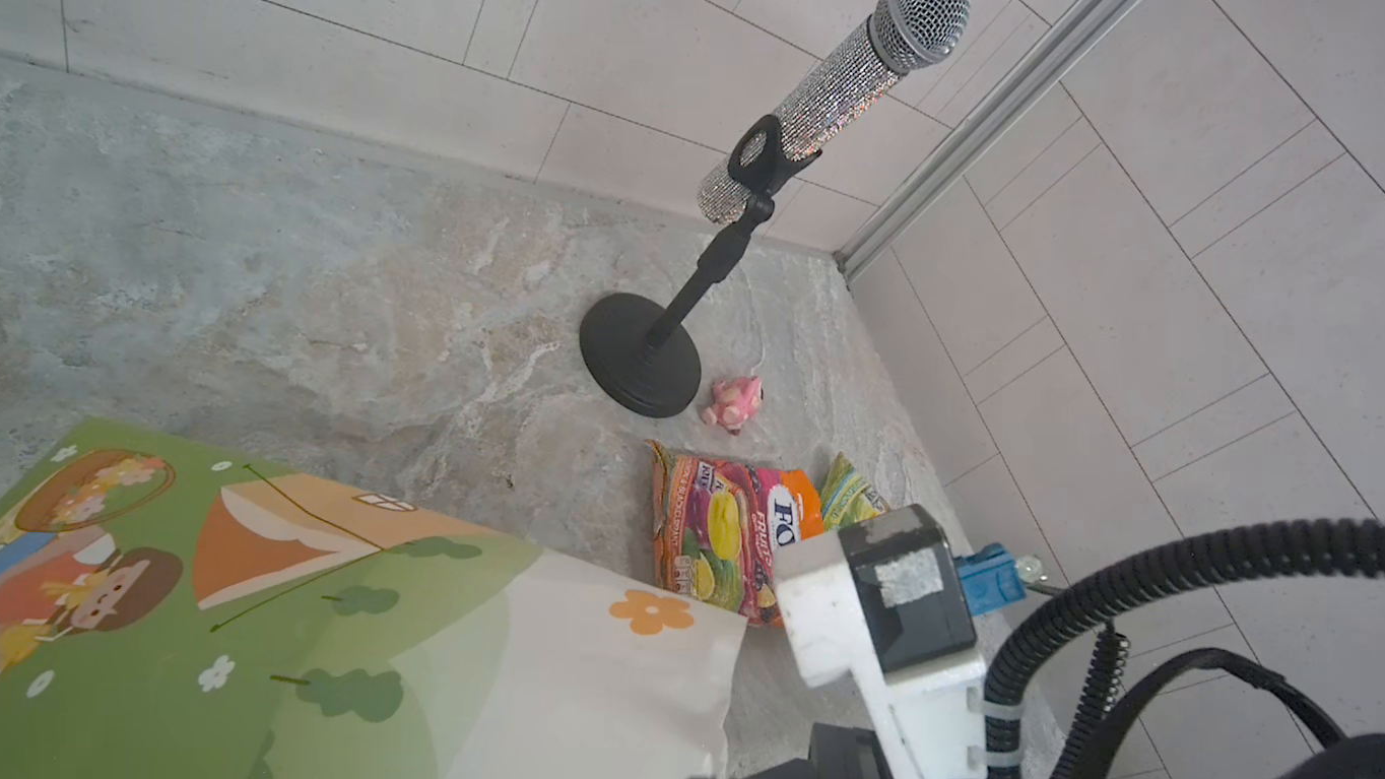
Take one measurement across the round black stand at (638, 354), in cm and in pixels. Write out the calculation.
Actual span ≈ 11.3 cm
Opposite edges: (590, 310), (691, 403)
Span in pixels = √((691 - 590)² + (403 - 310)²) = 137 px
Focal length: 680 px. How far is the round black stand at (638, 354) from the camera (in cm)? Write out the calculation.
Distance = focal length × actual span / span in pixels = 680 × 11.3 / 137 = 56.1 cm
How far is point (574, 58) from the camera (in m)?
0.57
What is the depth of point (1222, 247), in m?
0.64
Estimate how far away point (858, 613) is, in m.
0.17
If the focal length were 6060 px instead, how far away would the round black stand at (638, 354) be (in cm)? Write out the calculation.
Distance = focal length × actual span / span in pixels = 6060 × 11.3 / 137 = 499.8 cm
